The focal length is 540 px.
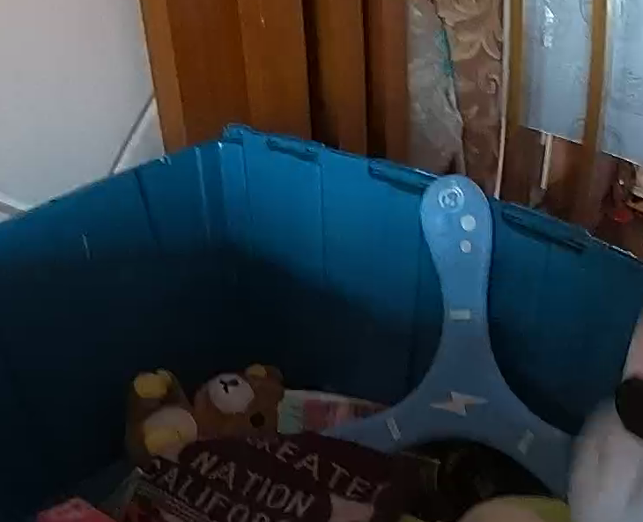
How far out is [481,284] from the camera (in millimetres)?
352

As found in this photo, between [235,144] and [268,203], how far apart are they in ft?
0.223

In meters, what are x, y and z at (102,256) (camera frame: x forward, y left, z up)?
(0.462, 0.194, 0.010)

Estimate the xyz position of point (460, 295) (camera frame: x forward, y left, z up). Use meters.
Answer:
(0.360, -0.094, -0.020)

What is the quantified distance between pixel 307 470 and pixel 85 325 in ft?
0.858

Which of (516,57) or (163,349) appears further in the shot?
(516,57)

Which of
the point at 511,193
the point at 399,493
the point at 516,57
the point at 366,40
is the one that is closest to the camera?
the point at 399,493

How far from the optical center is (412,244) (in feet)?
1.345

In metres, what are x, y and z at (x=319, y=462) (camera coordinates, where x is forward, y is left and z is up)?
(0.320, 0.000, -0.124)

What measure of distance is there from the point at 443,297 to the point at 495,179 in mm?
942

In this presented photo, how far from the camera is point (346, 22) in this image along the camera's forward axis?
795 mm

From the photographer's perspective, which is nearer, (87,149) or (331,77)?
(87,149)

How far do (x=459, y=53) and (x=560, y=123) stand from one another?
0.402 metres

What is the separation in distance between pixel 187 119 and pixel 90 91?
140 millimetres

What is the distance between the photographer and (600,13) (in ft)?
3.367

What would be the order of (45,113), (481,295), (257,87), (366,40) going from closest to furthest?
1. (481,295)
2. (45,113)
3. (257,87)
4. (366,40)

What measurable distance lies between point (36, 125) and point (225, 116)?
252 millimetres

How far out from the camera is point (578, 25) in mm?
1130

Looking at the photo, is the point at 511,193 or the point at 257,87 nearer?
the point at 257,87

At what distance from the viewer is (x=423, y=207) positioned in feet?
1.240

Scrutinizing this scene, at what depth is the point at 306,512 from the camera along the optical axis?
29.5cm

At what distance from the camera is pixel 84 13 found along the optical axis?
2.037 ft

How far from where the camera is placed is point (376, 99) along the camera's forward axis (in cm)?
92.9
